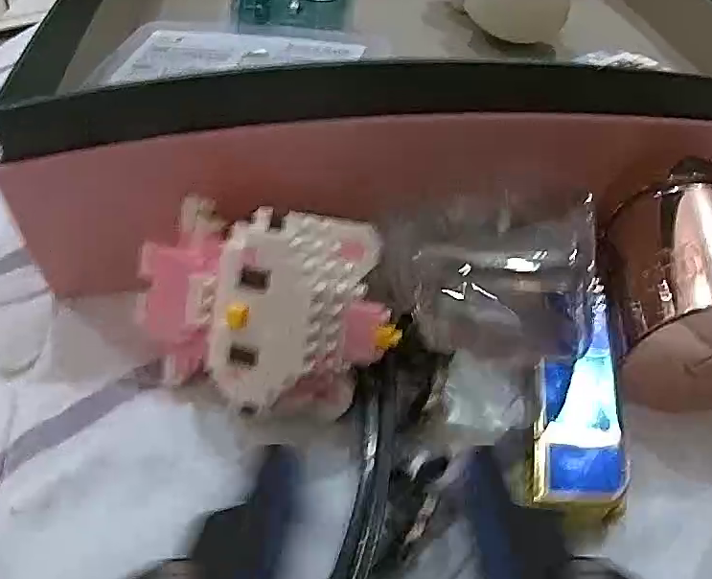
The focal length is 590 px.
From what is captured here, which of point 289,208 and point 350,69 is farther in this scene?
point 289,208

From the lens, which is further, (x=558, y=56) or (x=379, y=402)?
(x=558, y=56)

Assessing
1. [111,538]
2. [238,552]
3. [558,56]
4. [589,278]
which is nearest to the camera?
[238,552]

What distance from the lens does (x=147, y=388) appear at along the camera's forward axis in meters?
0.131

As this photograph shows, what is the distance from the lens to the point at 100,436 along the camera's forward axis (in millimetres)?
122

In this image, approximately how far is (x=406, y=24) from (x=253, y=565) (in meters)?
0.238

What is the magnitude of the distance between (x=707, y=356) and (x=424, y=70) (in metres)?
0.091

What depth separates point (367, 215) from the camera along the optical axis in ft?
0.482

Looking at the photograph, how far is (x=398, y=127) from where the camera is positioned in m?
0.128

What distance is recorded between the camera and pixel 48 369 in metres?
0.132

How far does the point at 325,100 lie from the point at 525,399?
0.257ft

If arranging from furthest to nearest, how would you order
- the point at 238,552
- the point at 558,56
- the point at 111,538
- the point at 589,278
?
the point at 558,56, the point at 589,278, the point at 111,538, the point at 238,552

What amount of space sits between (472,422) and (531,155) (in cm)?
6.6

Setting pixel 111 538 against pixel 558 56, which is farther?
pixel 558 56

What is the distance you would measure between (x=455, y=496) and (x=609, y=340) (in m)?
0.051

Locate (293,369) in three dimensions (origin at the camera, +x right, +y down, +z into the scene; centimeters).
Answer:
(-1.2, 1.5, 10.9)

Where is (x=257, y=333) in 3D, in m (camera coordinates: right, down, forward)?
(-0.019, 0.008, 0.110)

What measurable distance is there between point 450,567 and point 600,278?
3.18 inches

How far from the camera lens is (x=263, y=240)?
108 mm

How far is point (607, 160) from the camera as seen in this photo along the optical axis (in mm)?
142

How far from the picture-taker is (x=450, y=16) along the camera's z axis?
25.9cm

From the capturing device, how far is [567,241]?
0.428 feet

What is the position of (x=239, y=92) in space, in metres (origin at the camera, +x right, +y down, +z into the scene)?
(-0.025, -0.042, 0.119)
